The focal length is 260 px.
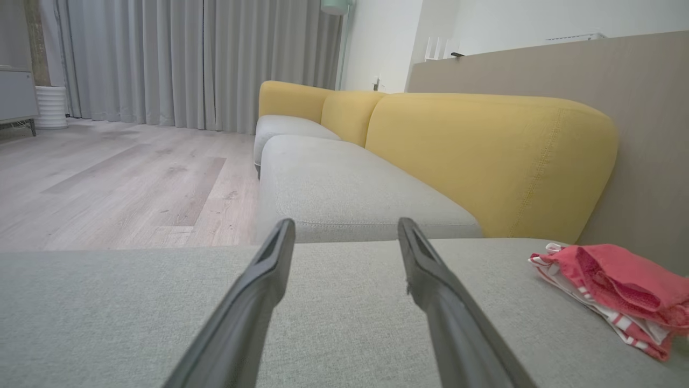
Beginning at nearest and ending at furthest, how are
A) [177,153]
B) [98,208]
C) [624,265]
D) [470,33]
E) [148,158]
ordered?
[624,265]
[98,208]
[470,33]
[148,158]
[177,153]

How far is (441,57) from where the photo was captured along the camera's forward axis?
169.9 centimetres

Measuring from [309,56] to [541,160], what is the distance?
328.3cm

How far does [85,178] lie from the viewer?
4.412 ft

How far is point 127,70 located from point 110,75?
0.185m

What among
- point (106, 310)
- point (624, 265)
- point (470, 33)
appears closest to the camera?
point (106, 310)

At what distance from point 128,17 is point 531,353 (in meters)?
3.996

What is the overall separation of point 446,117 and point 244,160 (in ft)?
5.490

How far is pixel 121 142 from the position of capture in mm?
2101

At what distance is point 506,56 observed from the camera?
106.6 cm

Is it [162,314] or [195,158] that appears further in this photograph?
[195,158]

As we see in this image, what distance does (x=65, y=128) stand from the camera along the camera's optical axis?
89.24 inches

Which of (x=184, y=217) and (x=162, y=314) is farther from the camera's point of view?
(x=184, y=217)

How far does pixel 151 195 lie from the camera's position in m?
1.284

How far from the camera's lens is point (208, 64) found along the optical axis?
116.84 inches

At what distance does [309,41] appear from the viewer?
3.192m

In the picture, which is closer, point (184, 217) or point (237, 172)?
point (184, 217)

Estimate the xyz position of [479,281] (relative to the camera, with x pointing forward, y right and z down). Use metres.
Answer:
(0.336, 0.175, 0.099)

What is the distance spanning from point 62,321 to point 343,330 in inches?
9.13

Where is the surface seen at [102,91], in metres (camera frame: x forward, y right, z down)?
(2.753, -2.645, -1.247)

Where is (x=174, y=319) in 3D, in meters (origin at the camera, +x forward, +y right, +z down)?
(0.219, -0.144, 0.098)

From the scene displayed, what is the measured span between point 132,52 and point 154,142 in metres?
1.308

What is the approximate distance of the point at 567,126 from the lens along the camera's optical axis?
23.90 inches
